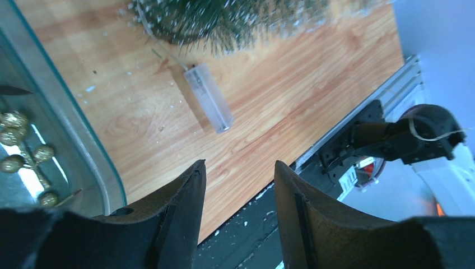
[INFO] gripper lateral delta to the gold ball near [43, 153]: Left by 16.6 centimetres.
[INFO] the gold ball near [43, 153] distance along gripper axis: 3.5 centimetres.
